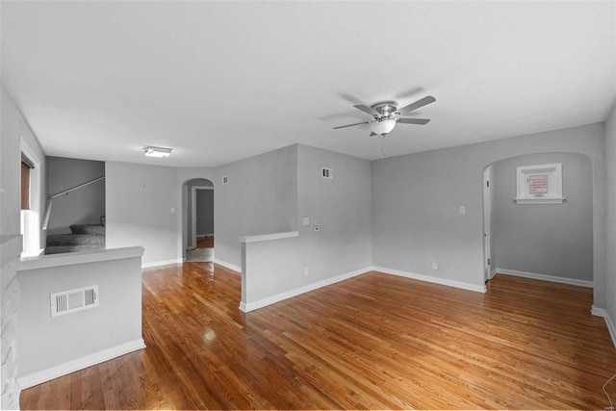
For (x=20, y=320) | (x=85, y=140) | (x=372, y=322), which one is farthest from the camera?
(x=85, y=140)

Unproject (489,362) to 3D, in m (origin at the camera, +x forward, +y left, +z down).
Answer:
(2.38, -1.66, 1.43)

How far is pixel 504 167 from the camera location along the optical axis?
5.27 metres

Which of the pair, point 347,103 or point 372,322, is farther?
point 372,322

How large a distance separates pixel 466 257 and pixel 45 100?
5.82 m

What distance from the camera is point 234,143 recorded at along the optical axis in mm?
4164

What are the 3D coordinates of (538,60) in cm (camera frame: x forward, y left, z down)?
(181, -161, -101)

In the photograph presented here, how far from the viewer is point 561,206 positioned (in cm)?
471

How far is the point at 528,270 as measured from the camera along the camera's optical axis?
5.05 m

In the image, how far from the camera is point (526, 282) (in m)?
4.75

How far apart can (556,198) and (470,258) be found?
205cm

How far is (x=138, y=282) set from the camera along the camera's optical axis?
269 centimetres

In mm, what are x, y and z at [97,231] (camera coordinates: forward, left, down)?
(5824, 4711, 582)

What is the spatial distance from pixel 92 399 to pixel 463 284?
16.3ft

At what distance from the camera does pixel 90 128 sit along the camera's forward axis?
327 centimetres

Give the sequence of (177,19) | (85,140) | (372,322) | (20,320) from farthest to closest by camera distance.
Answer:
(85,140), (372,322), (20,320), (177,19)

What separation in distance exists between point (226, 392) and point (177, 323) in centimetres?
151

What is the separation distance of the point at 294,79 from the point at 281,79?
99mm

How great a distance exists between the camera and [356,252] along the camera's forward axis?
17.5ft

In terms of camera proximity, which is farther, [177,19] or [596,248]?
[596,248]

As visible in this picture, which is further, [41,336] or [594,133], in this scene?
[594,133]

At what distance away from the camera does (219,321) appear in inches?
128

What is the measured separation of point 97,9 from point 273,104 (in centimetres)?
147
